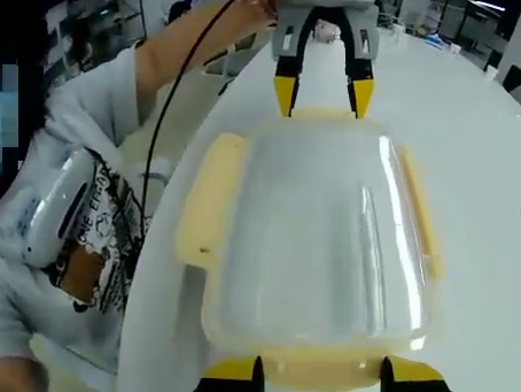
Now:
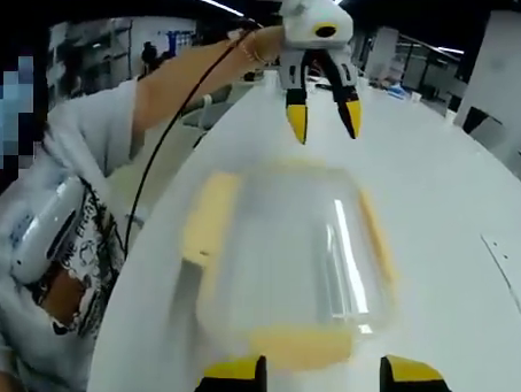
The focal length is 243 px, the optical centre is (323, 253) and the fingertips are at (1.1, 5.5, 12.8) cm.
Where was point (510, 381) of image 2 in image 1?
out of view
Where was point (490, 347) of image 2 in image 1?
[513, 341]
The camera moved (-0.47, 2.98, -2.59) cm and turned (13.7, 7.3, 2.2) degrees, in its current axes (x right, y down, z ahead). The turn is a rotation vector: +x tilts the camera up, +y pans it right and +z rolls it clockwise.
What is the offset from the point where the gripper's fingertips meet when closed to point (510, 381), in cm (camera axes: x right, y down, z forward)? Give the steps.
In image 1: out of view, so can't triangulate
Depth by eye ≈ 20.6 cm
Right of the camera ≈ 23.7 cm
Down from the camera ≈ 16.2 cm
Offset = (right, down, depth) - fingertips = (23.7, 16.2, 20.6) - (1.1, 5.5, 12.8) = (22.6, 10.7, 7.8) cm
Between the fingers? no
